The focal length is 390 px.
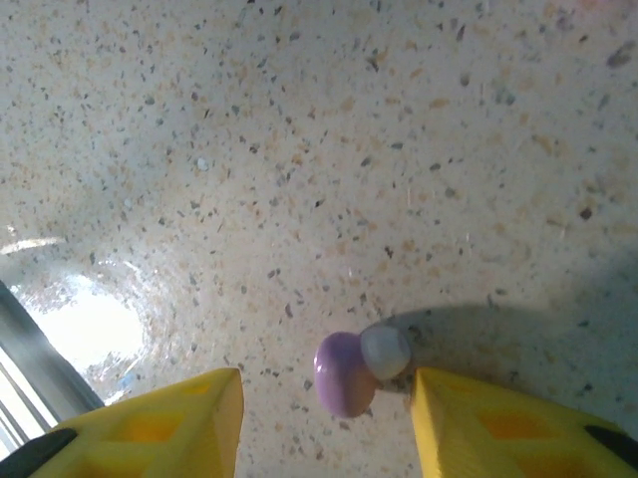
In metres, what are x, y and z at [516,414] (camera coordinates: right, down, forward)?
(0.035, 0.031, 0.070)

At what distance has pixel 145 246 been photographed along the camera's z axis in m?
0.140

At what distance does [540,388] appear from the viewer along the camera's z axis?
3.25 inches

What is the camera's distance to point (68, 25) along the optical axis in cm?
14.0

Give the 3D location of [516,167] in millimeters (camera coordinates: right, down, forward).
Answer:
(39, -15, 77)

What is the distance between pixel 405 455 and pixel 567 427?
0.051m

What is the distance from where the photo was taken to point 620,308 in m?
0.073

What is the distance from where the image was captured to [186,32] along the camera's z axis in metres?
0.113

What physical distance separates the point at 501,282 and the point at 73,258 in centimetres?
16.7

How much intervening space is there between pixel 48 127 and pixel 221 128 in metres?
0.096

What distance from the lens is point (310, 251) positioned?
4.15 inches

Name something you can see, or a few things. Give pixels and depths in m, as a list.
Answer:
- light purple earbud (345, 373): 0.093 m

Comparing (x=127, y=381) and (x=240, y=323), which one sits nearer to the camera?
(x=240, y=323)

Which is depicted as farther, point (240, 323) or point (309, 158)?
point (240, 323)

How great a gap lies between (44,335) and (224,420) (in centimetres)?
16.7

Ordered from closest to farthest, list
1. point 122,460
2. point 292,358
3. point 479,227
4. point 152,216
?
1. point 122,460
2. point 479,227
3. point 292,358
4. point 152,216

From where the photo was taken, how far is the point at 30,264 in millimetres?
187

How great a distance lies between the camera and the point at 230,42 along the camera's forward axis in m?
0.106
